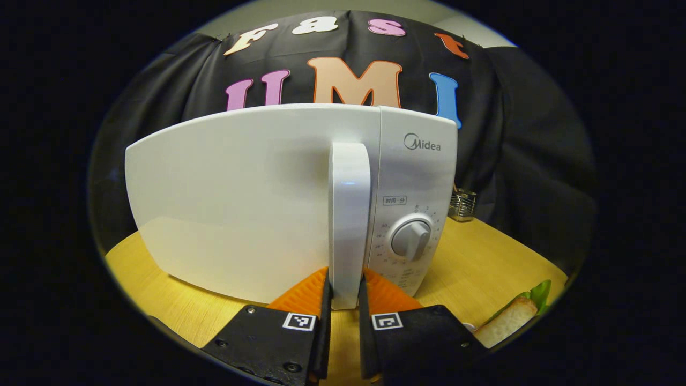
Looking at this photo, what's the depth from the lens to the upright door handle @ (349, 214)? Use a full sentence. The upright door handle @ (349, 214) is at a depth of 8.6 cm.
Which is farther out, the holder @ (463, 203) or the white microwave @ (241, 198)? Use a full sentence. Between the holder @ (463, 203) and the white microwave @ (241, 198), the greater distance from the camera belongs to the holder.
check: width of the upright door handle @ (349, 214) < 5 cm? yes
